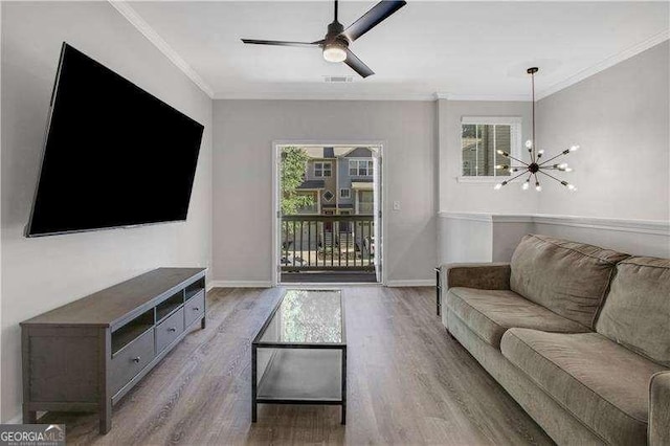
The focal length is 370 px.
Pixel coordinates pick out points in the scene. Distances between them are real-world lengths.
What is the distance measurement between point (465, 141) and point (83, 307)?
4.96 metres

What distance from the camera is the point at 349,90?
4.96 meters

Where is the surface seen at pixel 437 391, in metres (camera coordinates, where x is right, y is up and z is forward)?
(0.64, -1.06, 2.32)

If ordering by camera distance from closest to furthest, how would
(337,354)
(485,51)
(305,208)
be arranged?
(337,354), (485,51), (305,208)

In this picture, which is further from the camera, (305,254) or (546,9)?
(305,254)

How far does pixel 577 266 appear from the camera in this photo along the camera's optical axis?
94.9 inches

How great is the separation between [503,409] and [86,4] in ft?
12.0

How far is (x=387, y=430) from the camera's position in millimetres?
1920

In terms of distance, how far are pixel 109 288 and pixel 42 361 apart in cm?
80

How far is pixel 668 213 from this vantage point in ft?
11.5

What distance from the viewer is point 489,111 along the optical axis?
5.30m

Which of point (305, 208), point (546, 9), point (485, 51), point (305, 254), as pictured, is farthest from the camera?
point (305, 208)

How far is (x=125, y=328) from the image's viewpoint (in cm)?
239

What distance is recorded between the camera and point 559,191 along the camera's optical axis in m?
4.95

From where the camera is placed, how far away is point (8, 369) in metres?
1.86

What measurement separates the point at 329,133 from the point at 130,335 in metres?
3.67

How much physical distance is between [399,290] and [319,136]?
2.38m

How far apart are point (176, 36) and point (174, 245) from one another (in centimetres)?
202

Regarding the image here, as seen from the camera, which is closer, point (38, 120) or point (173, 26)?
point (38, 120)

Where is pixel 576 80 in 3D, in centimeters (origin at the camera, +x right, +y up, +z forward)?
(297, 176, 454)

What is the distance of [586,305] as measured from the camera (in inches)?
88.9

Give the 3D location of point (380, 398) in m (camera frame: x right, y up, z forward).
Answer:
(0.28, -1.07, 2.24)
